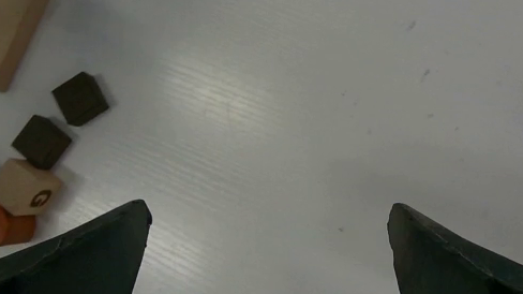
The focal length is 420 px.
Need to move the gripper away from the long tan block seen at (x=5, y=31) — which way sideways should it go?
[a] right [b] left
a
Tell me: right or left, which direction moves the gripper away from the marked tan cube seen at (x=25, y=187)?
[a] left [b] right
b
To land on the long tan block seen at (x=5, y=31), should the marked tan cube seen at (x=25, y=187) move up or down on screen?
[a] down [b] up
b
